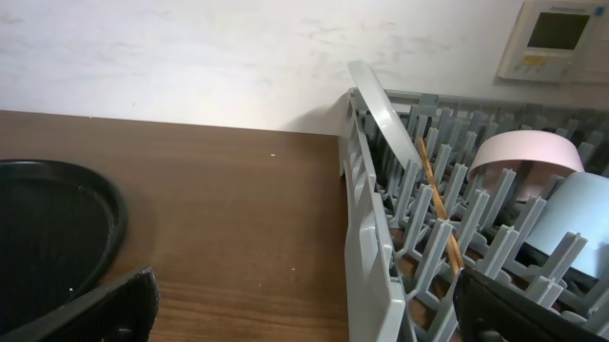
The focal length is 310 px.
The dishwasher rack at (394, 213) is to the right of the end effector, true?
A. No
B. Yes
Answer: B
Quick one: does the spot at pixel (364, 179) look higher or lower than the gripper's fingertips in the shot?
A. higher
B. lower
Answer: A
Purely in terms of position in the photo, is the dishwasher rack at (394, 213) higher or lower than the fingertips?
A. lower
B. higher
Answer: B
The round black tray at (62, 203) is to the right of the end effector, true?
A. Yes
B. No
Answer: B
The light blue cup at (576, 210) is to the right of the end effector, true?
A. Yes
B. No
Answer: A
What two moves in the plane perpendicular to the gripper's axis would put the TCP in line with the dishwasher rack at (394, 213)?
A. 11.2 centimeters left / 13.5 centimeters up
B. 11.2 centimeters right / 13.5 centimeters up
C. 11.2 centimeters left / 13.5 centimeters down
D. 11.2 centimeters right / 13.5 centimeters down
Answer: D
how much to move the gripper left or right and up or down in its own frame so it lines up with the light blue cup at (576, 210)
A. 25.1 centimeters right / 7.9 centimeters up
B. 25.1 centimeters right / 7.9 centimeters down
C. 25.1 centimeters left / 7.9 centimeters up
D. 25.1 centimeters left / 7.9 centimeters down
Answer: B
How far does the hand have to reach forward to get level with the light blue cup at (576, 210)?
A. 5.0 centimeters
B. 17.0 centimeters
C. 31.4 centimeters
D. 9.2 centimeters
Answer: B
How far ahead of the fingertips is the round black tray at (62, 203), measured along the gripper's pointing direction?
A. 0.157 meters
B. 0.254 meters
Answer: B
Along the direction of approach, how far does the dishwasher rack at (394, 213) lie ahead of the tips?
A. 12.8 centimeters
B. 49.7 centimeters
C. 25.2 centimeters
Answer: C
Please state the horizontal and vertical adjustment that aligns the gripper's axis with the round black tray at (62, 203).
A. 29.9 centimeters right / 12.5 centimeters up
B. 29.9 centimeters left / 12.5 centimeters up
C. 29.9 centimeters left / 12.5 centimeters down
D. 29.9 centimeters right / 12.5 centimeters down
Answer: C
